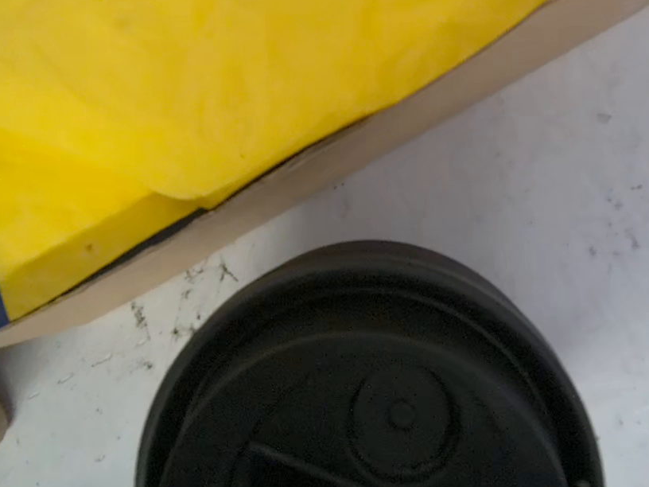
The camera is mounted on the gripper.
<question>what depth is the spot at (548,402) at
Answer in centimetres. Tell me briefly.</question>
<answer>The camera is 9.3 centimeters from the spot at (548,402).</answer>
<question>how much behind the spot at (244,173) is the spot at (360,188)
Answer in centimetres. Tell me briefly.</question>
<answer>Roughly 4.3 centimeters farther from the camera.</answer>
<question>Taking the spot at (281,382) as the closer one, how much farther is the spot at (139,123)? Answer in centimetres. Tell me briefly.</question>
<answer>About 3.6 centimeters.</answer>
